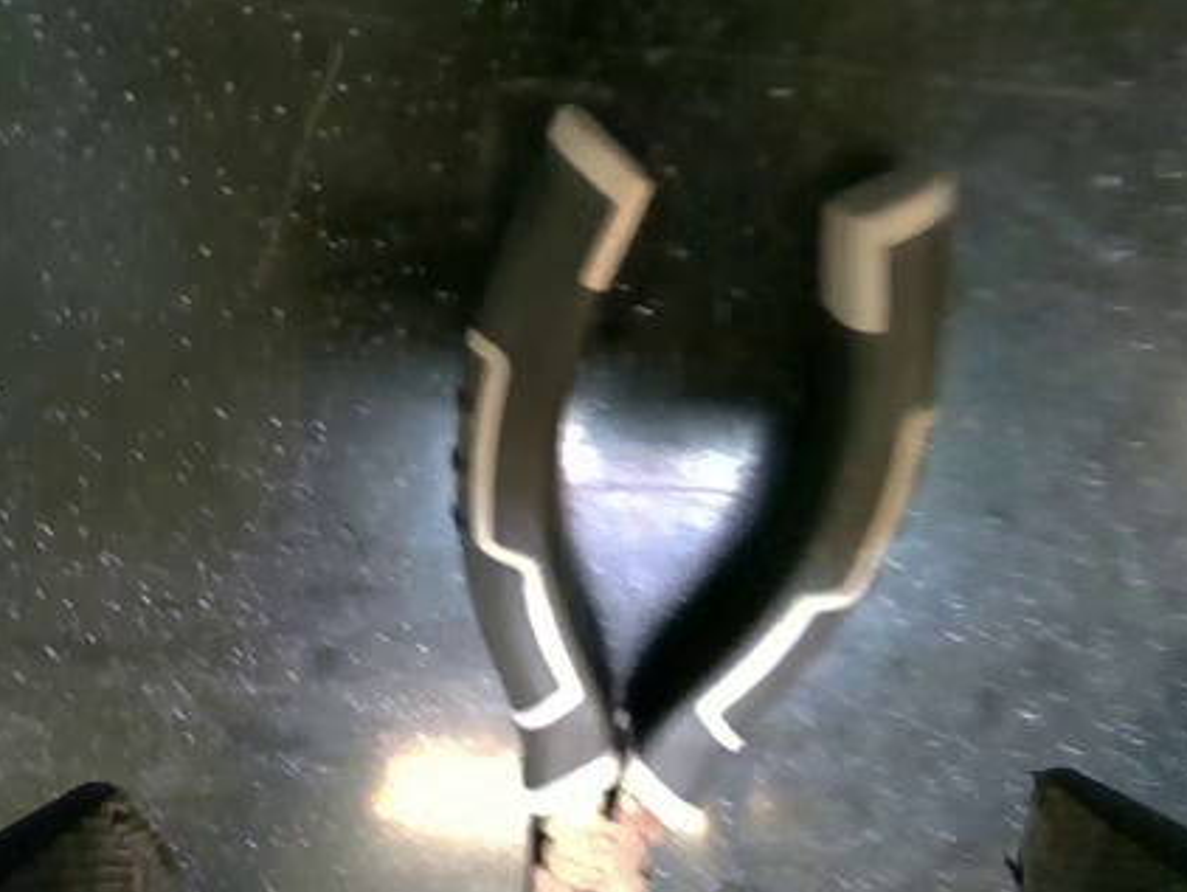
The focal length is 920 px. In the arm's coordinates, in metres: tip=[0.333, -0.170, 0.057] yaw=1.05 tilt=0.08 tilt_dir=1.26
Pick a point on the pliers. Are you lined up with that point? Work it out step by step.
Pliers: at (625, 755)
Going straight down, the gripper lands at: (552, 662)
Gap right in the image: about 0.012 m
Gap up in the image: about -0.024 m
Image right, in the arm's axes = (cos(yaw), sin(yaw)) = (cos(1.05), sin(1.05)) = (0.498, 0.867)
Image up, in the arm's axes = (-sin(yaw), cos(yaw)) = (-0.867, 0.498)
Move = gap right * image right + gap up * image up = 0.012 * (0.498, 0.867) + (-0.024) * (-0.867, 0.498) = (0.027, -0.002) m
Target = tip + move = (0.333, -0.170) + (0.027, -0.002) = (0.360, -0.172) m
Length of the move = sqrt(0.027^2 + (-0.002)^2) = 0.027 m
Lined up (within 0.02 m)? 0.027 >= 0.02, so no
